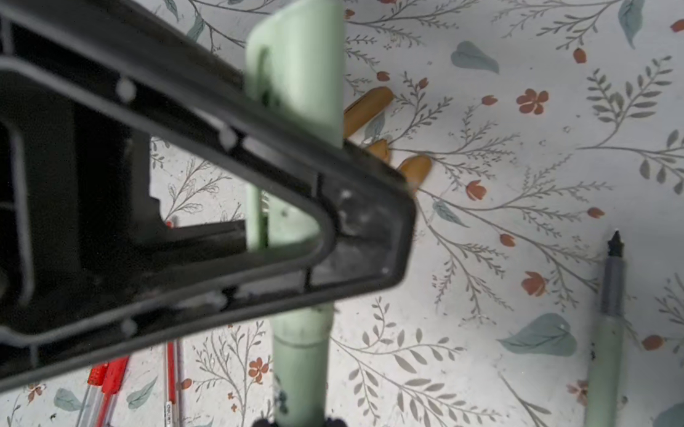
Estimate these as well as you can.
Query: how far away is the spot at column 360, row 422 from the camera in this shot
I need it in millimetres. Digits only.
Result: 226
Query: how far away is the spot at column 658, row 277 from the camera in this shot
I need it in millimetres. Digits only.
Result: 215
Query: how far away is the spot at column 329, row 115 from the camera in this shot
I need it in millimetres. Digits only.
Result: 68
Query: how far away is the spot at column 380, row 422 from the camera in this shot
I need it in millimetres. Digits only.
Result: 223
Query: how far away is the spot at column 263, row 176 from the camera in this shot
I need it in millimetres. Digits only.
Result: 64
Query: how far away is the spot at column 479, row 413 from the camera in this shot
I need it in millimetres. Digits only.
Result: 214
